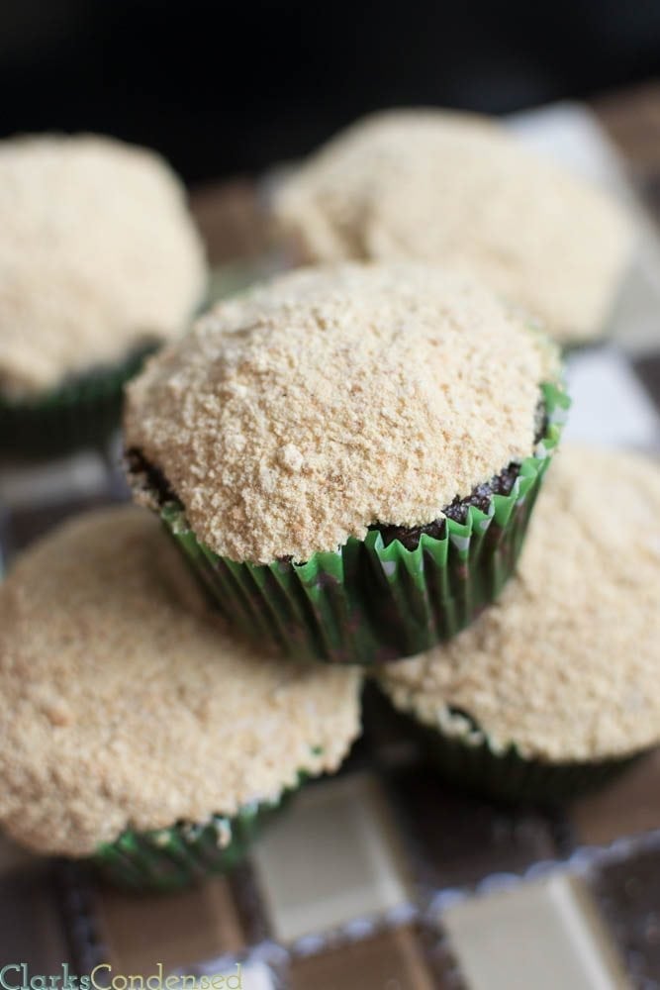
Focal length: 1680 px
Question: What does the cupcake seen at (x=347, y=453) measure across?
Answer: 7.0 cm

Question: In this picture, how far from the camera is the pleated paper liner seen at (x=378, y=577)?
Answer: 27.3 cm

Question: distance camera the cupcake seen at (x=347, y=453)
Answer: 26.4 cm

